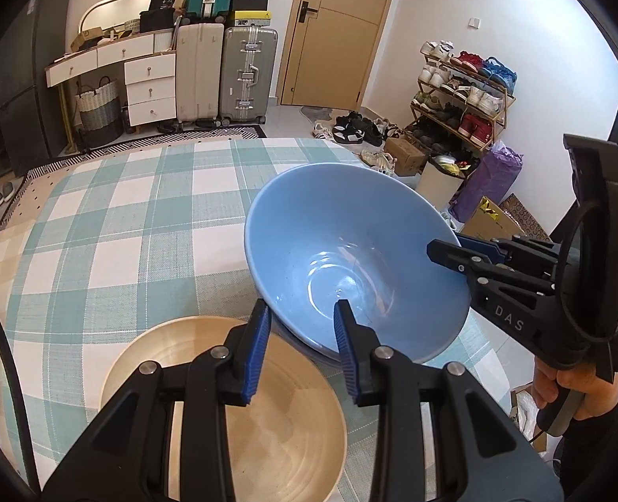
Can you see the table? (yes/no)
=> Yes
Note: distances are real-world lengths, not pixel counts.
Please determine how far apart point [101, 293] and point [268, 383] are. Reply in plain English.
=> About 0.245m.
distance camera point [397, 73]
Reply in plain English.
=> Estimated at 1.999m.
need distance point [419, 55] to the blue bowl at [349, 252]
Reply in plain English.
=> I get 2.650m.
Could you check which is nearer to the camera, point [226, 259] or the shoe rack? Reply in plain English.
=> Point [226, 259] is closer to the camera.
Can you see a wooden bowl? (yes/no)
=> Yes
